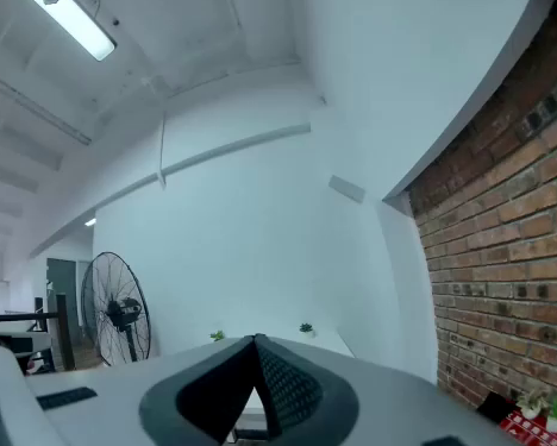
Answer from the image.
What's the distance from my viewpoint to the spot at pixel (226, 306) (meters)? 0.981 meters.
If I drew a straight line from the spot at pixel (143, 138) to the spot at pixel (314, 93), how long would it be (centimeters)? 163.3 centimeters.
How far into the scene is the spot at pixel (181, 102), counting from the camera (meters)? 1.522 meters.
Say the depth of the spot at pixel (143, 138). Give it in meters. 1.453 meters.
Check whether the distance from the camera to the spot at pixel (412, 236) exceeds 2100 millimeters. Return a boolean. False
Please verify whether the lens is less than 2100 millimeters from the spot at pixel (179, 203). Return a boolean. True
